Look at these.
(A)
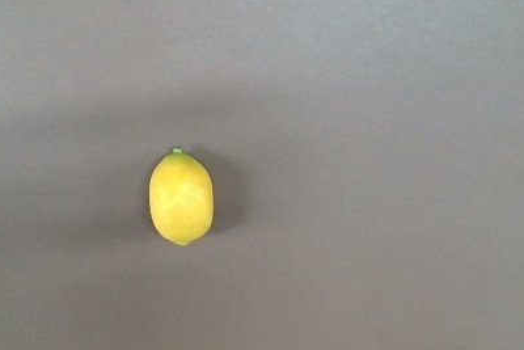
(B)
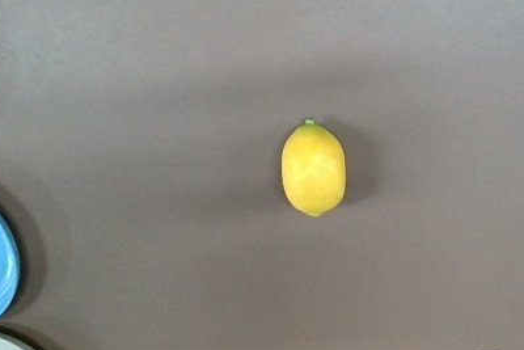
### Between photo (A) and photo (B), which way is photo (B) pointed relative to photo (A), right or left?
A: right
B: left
B

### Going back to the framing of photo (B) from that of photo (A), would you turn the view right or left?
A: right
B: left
B

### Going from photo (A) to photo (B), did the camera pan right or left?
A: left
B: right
A

